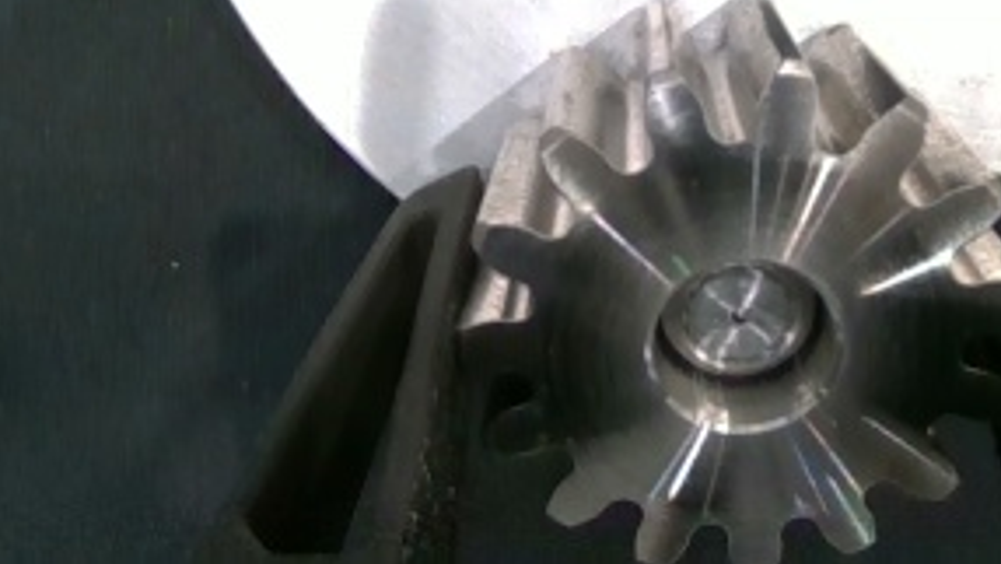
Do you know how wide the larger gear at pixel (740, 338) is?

0.048 m

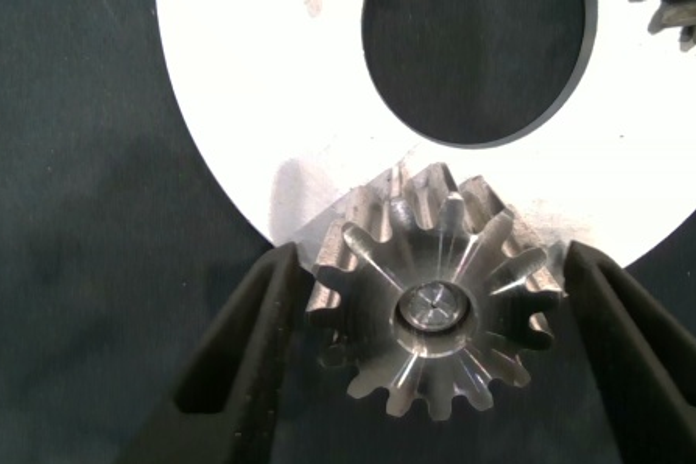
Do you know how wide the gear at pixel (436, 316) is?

0.050 m

